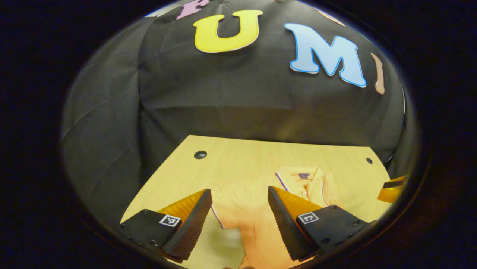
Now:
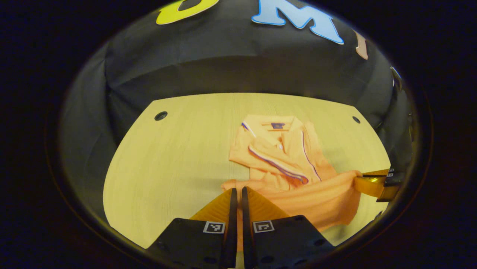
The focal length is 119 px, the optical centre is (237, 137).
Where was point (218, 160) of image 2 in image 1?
[258, 204]
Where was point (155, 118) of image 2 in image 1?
[194, 156]
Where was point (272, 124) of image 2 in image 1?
[299, 174]
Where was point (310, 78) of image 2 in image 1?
[333, 128]
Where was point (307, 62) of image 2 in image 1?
[332, 113]
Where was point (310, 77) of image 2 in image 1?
[333, 127]
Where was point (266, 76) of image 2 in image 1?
[297, 128]
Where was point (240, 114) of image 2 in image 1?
[272, 162]
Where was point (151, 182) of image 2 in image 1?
hidden
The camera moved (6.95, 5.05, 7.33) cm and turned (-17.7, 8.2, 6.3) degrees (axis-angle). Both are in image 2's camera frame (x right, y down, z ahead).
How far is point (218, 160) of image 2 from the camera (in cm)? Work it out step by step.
In image 1: (258, 204)
Lens distortion: too large to triangulate
Estimated depth ≈ 25.0 cm
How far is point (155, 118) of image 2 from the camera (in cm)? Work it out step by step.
In image 1: (194, 156)
Lens distortion: too large to triangulate
Estimated depth ≈ 39.0 cm
